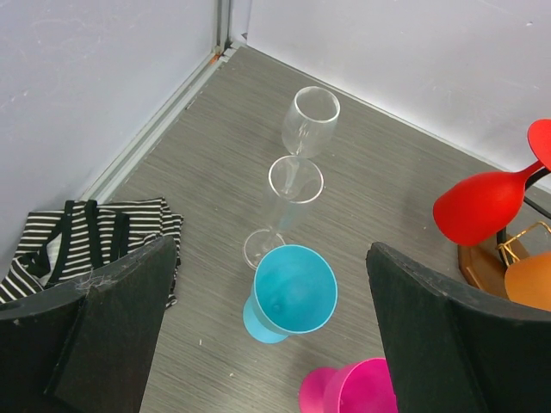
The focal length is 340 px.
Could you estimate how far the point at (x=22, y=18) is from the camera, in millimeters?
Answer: 324mm
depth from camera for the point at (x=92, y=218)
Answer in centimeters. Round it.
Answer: 46cm
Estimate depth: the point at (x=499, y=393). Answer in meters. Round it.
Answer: 0.07m
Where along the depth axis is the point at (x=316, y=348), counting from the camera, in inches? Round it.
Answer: 18in
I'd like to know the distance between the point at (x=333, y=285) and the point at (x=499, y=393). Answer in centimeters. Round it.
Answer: 26cm
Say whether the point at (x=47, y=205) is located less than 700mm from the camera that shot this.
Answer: yes
